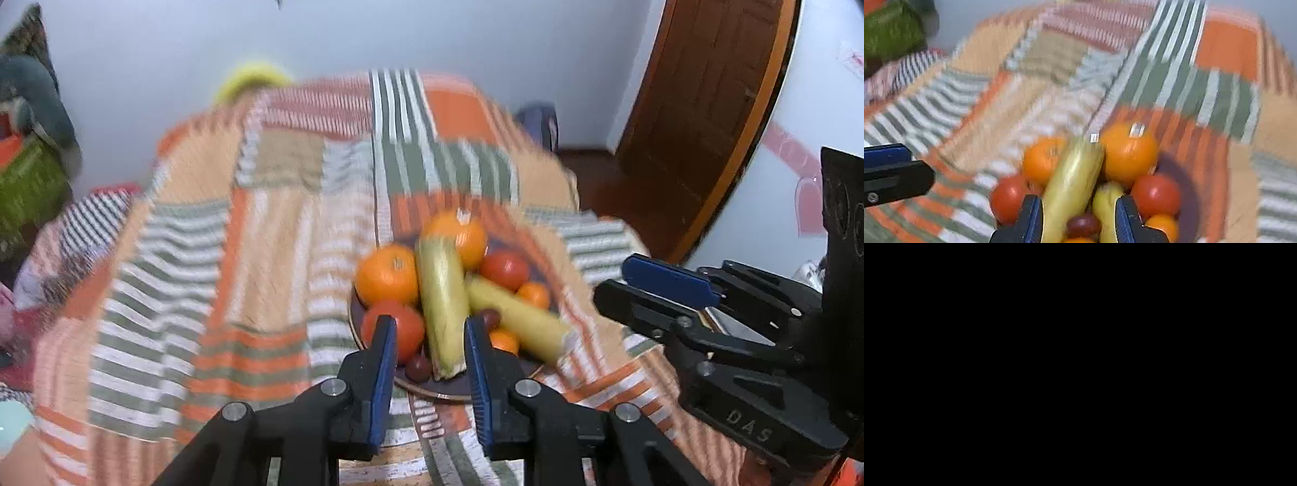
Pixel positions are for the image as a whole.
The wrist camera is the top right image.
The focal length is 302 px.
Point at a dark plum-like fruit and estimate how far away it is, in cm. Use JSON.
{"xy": [1084, 225], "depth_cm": 22.8}
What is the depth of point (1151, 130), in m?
0.363
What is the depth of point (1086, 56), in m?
0.489
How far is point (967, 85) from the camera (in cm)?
47.7
